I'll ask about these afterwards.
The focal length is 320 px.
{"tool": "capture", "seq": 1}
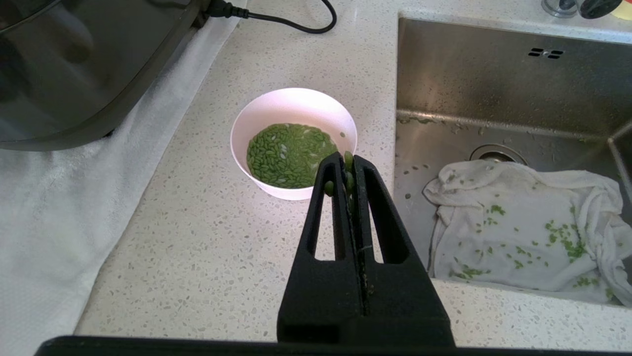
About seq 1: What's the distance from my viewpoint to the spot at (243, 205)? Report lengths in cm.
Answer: 31.2
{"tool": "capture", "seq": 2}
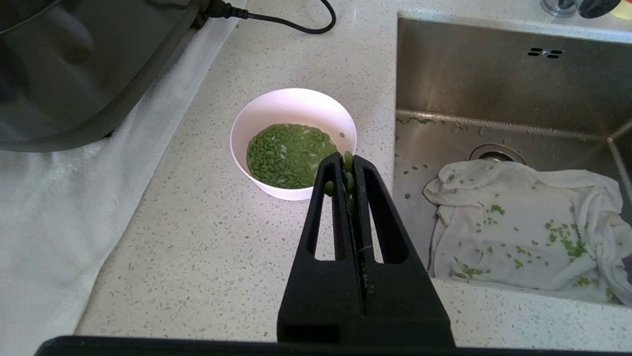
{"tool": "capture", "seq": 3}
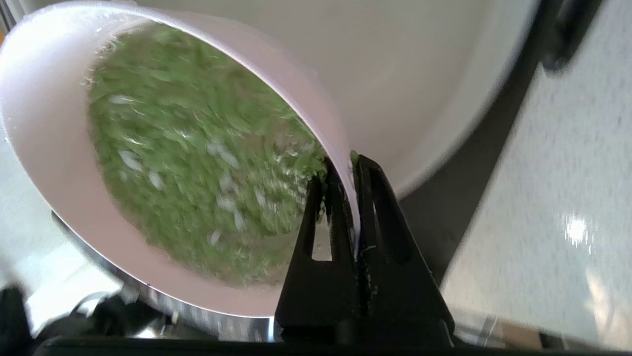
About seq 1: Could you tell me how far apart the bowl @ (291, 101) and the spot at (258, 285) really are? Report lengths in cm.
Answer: 18.4
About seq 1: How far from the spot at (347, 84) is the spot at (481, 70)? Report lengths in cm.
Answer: 29.0
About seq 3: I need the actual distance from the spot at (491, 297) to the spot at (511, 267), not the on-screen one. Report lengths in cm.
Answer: 4.8
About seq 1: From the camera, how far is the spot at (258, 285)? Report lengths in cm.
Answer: 27.7
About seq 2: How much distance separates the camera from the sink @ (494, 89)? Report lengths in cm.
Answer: 56.5
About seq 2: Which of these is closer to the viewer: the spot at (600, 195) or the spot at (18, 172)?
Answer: spot at (18, 172)
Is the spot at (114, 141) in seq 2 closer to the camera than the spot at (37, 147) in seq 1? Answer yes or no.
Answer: No.
